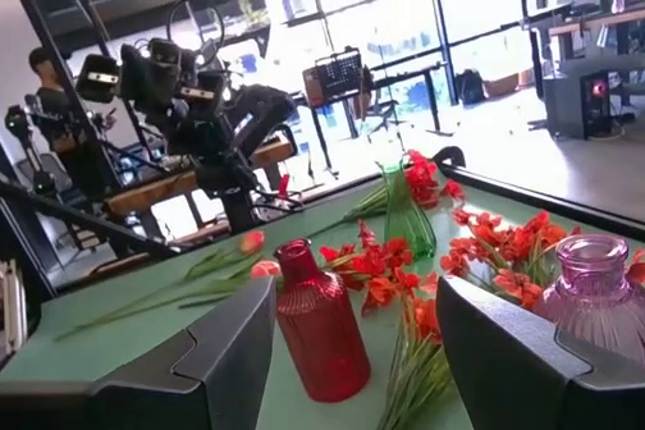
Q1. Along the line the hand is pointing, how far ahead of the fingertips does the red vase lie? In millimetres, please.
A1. 163 mm

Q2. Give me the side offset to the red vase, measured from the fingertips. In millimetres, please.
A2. left 18 mm

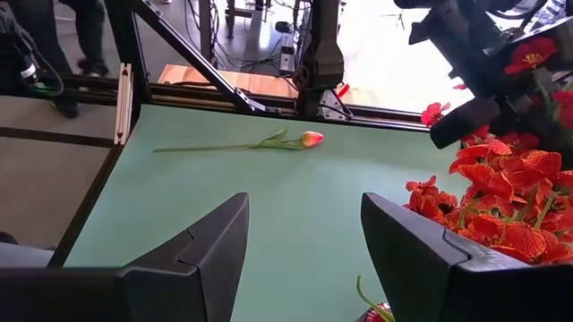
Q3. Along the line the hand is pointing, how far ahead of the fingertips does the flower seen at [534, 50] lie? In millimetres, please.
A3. 183 mm

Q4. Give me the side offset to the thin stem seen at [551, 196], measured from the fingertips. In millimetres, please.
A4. right 140 mm

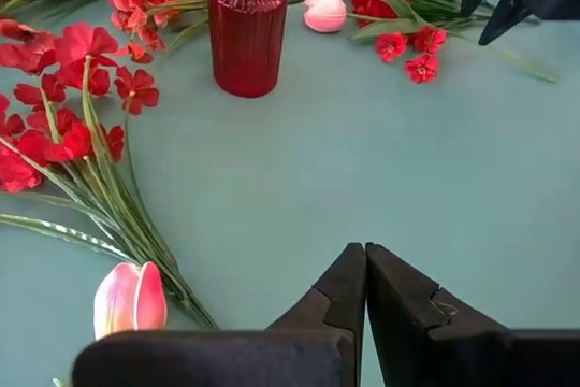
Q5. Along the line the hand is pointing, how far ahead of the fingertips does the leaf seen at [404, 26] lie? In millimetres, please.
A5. 338 mm

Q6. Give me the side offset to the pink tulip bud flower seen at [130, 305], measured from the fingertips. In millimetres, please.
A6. left 120 mm

